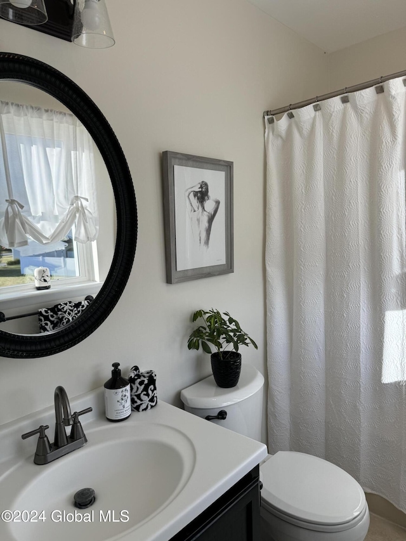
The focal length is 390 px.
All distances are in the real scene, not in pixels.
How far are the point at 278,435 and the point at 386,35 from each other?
2.16 meters

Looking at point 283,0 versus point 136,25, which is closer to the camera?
point 136,25

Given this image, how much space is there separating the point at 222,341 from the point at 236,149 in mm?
861

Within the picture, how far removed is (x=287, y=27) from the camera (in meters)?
2.01

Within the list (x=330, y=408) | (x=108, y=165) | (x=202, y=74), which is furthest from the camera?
(x=330, y=408)

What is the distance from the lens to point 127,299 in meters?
1.38

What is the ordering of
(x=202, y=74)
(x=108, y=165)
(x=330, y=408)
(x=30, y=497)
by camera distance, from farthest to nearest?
1. (x=330, y=408)
2. (x=202, y=74)
3. (x=108, y=165)
4. (x=30, y=497)

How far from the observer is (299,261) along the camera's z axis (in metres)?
1.89

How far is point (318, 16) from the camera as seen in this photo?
6.23ft

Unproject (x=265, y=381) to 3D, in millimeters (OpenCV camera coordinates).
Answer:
(330, 587, 2088)

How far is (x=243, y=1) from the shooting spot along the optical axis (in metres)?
1.76

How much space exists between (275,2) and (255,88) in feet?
1.22

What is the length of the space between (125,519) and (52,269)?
681 millimetres

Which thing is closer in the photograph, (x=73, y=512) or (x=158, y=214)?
(x=73, y=512)

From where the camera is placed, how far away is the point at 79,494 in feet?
3.38

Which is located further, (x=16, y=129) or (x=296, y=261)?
(x=296, y=261)

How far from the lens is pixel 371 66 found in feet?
7.05

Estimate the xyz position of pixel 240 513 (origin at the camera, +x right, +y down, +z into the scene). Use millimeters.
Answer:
(102, 656, 1066)

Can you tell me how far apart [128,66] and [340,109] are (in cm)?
93

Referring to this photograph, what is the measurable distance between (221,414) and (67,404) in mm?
592

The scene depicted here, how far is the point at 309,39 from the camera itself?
2141mm

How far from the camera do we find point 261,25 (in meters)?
1.86

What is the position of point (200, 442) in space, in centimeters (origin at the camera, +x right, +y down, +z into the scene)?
(-1, 49, 112)
